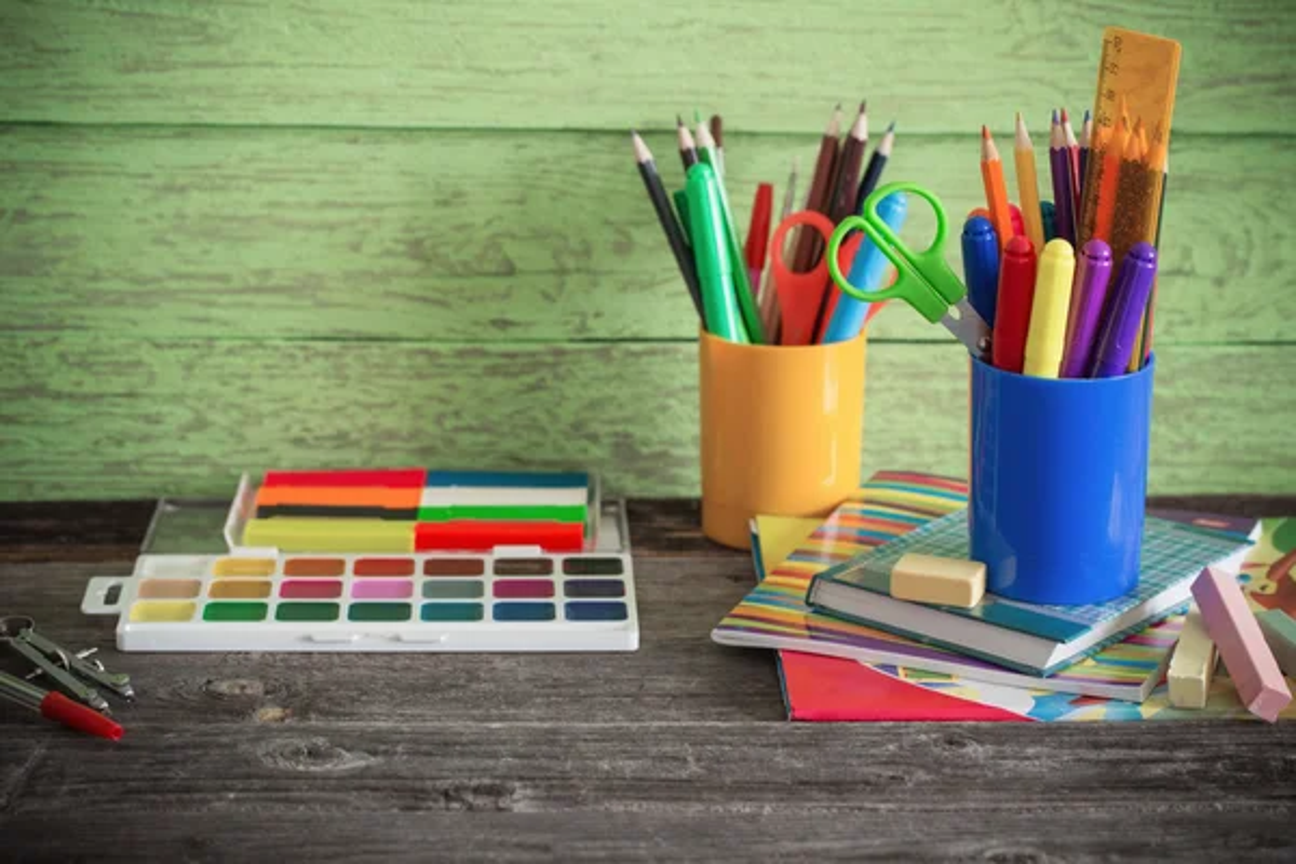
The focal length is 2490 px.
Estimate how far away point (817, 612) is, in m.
1.080
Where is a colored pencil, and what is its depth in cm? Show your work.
Location: (843, 201)
Edges: (819, 340), (862, 102)
Span in pixels = sqrt((862 - 819)**2 + (340 - 102)**2) = 242 px
Physical span ~ 11.0 cm
Distance from the camera = focal length * physical span / span in pixels = 2490 * 11.0 / 242 = 113.2 cm
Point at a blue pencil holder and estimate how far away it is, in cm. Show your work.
Location: (1059, 482)
Edges: (1057, 603), (1059, 379)
Span in pixels = sqrt((1059 - 1057)**2 + (603 - 379)**2) = 224 px
Physical span ~ 9.4 cm
Distance from the camera = focal length * physical span / span in pixels = 2490 * 9.4 / 224 = 104.5 cm
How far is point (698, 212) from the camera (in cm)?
111.4
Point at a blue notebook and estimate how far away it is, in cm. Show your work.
Location: (1014, 618)
Edges: (811, 605), (1247, 545)
Span in pixels = sqrt((1247 - 811)**2 + (605 - 545)**2) = 440 px
Physical span ~ 18.7 cm
Distance from the camera = focal length * physical span / span in pixels = 2490 * 18.7 / 440 = 105.8 cm
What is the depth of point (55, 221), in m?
1.194
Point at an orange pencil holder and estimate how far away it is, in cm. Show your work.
Location: (778, 430)
Edges: (729, 545), (815, 346)
Span in pixels = sqrt((815 - 729)**2 + (545 - 346)**2) = 217 px
Physical span ~ 10.1 cm
Distance from the camera = focal length * physical span / span in pixels = 2490 * 10.1 / 217 = 115.9 cm
